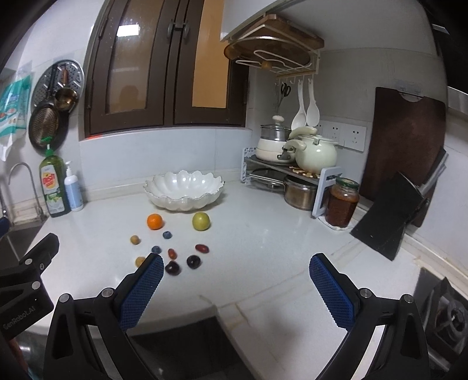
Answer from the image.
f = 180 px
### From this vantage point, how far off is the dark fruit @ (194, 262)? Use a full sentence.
The distance from the camera to the dark fruit @ (194, 262) is 33.7 cm.

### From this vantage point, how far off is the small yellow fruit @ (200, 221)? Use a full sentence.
The distance from the camera to the small yellow fruit @ (200, 221) is 45.1 cm.

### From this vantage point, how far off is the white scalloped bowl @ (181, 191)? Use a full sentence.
The distance from the camera to the white scalloped bowl @ (181, 191) is 67.9 cm.

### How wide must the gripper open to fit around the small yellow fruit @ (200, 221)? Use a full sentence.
The small yellow fruit @ (200, 221) is roughly 4.7 cm across.

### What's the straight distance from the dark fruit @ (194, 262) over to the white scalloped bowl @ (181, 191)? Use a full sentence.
In the real scene, the dark fruit @ (194, 262) and the white scalloped bowl @ (181, 191) are separated by 39.9 cm, point to point.

